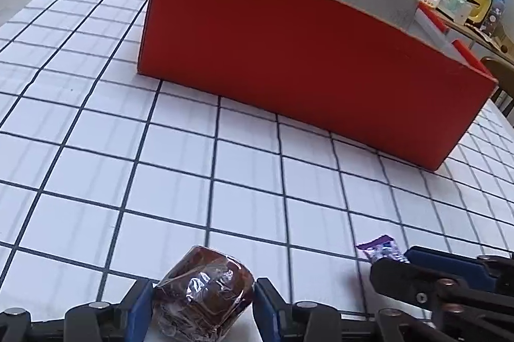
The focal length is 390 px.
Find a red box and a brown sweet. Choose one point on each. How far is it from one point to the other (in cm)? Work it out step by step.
Red box: pixel (256, 19), depth ≈ 24.2 cm
Brown sweet: pixel (202, 296), depth ≈ 13.7 cm
Offset across the image ≈ 16.2 cm
Depth offset = 24.2 - 13.7 = 10.5 cm
Total distance = sqrt(offset across the image^2 + depth offset^2) = sqrt(16.2^2 + 10.5^2) = 19.3 cm
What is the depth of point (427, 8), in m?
0.356
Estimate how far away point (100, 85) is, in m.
0.272
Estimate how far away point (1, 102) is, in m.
0.237
